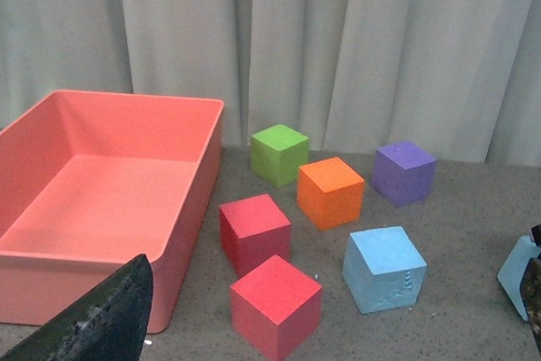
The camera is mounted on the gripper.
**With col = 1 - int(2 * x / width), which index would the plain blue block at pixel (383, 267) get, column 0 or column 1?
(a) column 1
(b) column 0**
b

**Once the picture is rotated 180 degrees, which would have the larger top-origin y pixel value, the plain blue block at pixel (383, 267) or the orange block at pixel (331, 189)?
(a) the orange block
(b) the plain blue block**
a

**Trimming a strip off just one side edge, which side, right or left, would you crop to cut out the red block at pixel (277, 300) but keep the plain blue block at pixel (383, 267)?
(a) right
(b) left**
b

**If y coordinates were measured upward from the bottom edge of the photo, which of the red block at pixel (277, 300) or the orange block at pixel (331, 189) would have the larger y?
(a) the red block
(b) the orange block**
b

